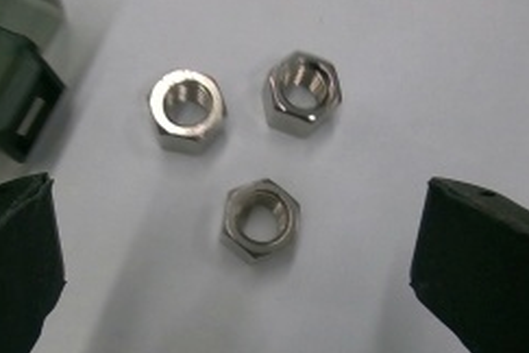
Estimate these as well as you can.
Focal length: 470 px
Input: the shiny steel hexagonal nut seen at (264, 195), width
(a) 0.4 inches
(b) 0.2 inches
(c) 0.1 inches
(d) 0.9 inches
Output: (d)
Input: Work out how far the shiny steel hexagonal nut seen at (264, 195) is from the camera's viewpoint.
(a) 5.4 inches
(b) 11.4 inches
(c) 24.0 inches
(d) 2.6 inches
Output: (a)
